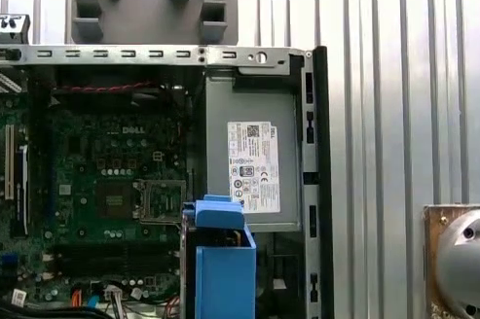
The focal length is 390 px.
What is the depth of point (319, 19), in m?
0.500
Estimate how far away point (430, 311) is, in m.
0.485
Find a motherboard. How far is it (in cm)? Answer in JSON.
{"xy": [84, 187], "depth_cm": 45.5}
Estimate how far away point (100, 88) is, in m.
0.314
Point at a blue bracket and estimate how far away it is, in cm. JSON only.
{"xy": [224, 268], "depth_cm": 12.8}
